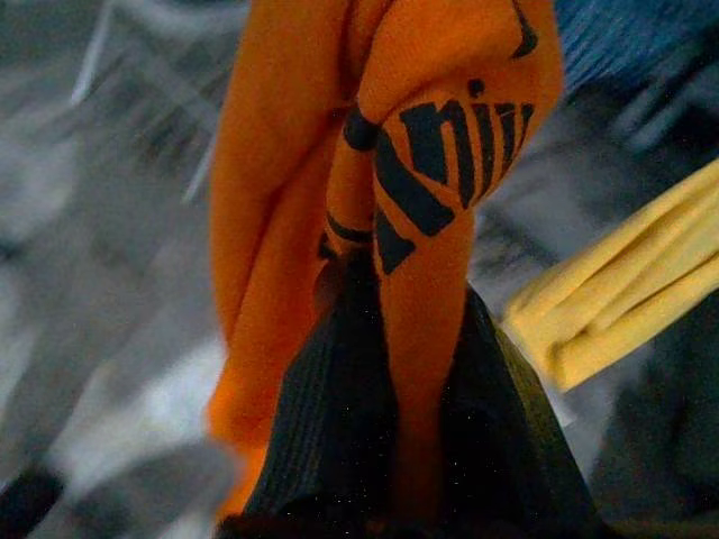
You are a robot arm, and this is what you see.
Guess how far the orange shirt at (448,147) is from the lens.
[A] 5.9 centimetres [B] 3.1 centimetres [C] 1.6 centimetres
-> A
Is the distance from the camera to the spot at (28,201) smaller than the distance from the camera to the spot at (107,423)?
[A] No [B] Yes
-> A
Am I right that the spot at (47,98) is closer to the camera than the spot at (560,446), or not?
[A] Yes [B] No
-> B
farther from camera: the spot at (2,217) or the spot at (135,425)?
[A] the spot at (2,217) [B] the spot at (135,425)
-> A
What's the distance to the spot at (658,464) from the camera position?
[A] 46.3 centimetres [B] 89.3 centimetres
-> B
How far does the orange shirt at (448,147) sit from the spot at (28,201)?
[A] 102.8 centimetres [B] 177.3 centimetres [C] 306.0 centimetres
-> A
I want to know how far the spot at (2,217) is from the spot at (47,98).
[A] 31.3 centimetres [B] 173.8 centimetres [C] 55.4 centimetres [D] 98.1 centimetres
-> A
